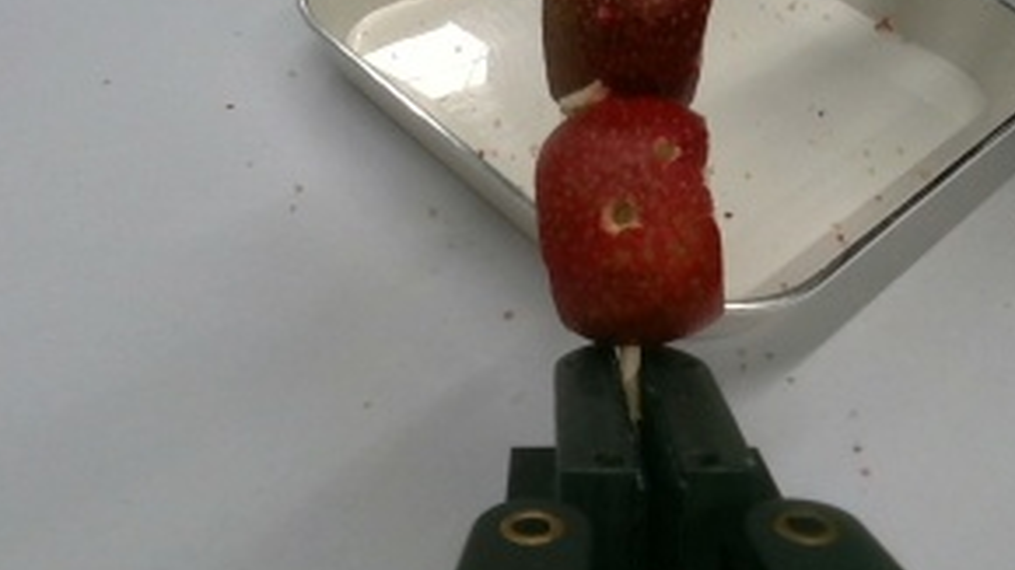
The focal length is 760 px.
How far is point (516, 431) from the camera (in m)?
0.139
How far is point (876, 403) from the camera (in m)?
0.148
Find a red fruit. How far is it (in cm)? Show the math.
Position in the image: (631, 236)
Edge pixels: (618, 98), (638, 346)
Apparent size = sqrt((638 - 618)**2 + (346 - 98)**2) = 249 px
True size ~ 2.6 cm
Depth = focal length * true size / apparent size = 760 * 2.6 / 249 = 7.9 cm
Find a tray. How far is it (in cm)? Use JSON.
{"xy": [876, 78], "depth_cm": 20.4}
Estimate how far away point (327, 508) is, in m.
0.128
